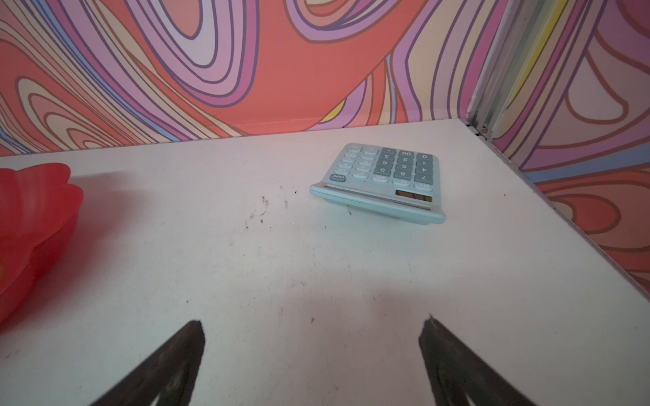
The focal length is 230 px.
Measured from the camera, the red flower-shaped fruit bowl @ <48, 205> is 24.2 cm away.
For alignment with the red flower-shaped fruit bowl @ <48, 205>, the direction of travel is left.
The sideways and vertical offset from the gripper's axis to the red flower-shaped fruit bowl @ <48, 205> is 28.6 cm to the left and 2.2 cm down.
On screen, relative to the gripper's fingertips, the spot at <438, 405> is lower.
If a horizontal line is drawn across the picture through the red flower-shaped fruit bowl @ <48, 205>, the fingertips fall below it.
